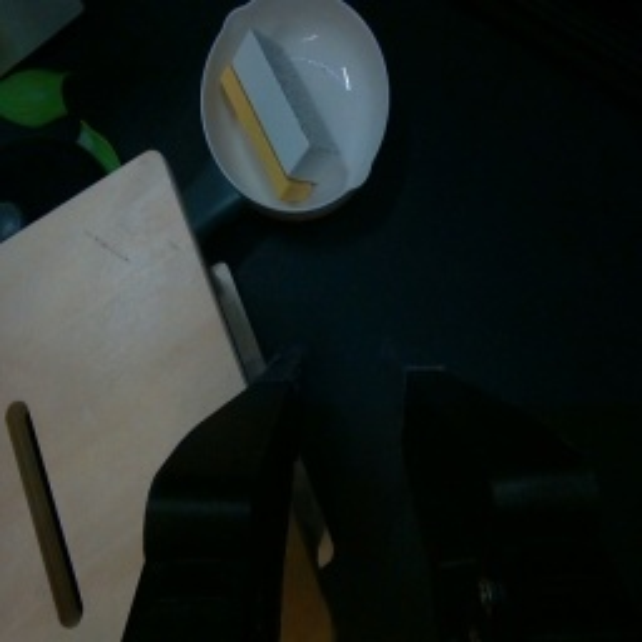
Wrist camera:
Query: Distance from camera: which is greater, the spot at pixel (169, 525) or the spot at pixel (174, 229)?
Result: spot at pixel (174, 229)
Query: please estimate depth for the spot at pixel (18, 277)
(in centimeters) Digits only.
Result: 13.1
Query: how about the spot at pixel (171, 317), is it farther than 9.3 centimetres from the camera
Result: yes
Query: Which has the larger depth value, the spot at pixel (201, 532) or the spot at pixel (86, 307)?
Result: spot at pixel (86, 307)
